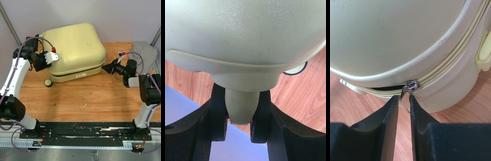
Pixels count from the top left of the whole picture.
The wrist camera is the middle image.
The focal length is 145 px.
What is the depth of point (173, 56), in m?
0.068
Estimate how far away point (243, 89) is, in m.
0.078
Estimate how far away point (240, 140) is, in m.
0.486
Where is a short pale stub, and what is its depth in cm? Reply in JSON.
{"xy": [241, 105], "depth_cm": 9.3}
